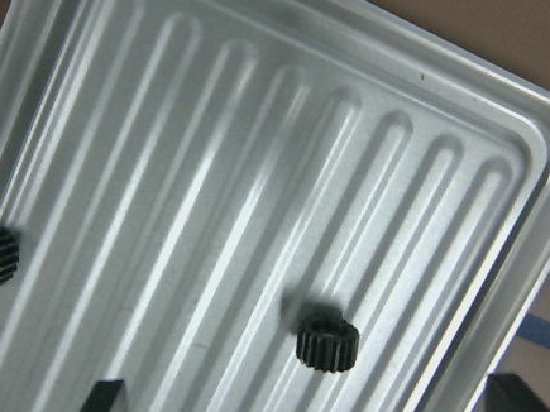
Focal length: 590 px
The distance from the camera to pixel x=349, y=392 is 23 centimetres.
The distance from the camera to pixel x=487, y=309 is 22 centimetres.
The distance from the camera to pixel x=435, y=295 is 22 centimetres.
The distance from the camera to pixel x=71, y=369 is 22 centimetres.
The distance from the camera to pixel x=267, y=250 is 21 centimetres.
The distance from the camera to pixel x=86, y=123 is 20 centimetres.
